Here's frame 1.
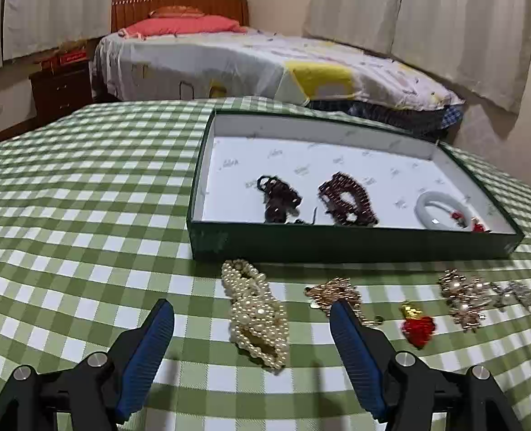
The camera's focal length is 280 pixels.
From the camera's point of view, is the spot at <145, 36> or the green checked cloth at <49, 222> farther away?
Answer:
The spot at <145, 36> is further.
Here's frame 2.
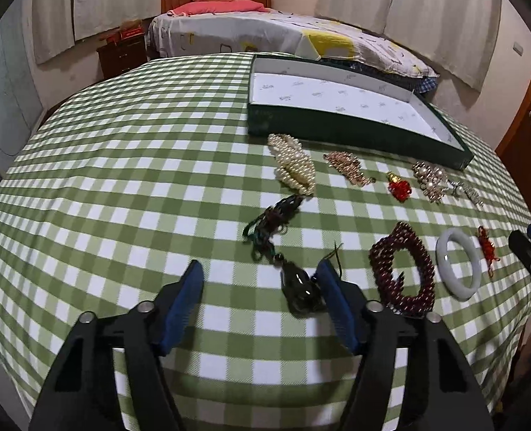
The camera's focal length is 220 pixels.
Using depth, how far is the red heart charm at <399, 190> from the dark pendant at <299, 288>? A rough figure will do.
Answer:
The distance is about 133mm.
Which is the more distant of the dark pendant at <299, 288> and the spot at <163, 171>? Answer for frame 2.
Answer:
The spot at <163, 171> is further away.
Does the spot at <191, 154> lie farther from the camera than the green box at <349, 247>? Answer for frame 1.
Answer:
yes
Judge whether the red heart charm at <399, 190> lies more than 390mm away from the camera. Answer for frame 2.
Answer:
no
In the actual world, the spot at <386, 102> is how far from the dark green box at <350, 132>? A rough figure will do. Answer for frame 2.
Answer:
Best guess: 219mm.
